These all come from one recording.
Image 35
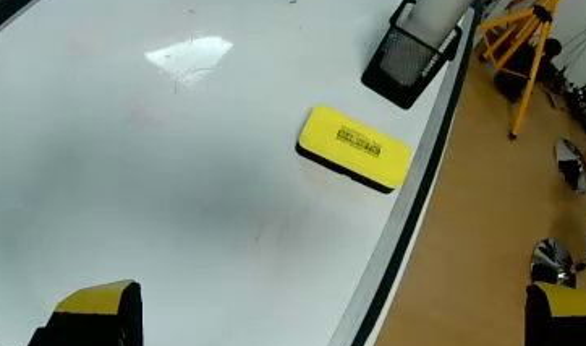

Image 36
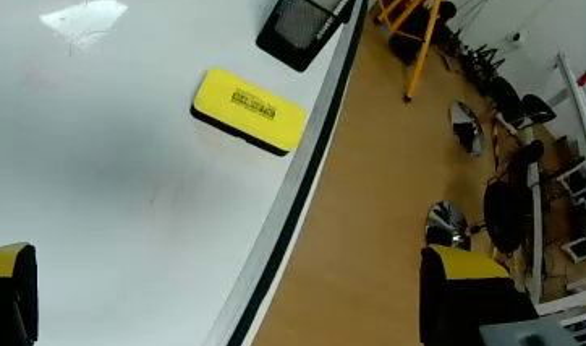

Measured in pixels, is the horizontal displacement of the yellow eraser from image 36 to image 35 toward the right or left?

Right

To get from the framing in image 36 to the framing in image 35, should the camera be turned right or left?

Left

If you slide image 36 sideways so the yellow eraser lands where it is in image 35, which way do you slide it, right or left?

Right

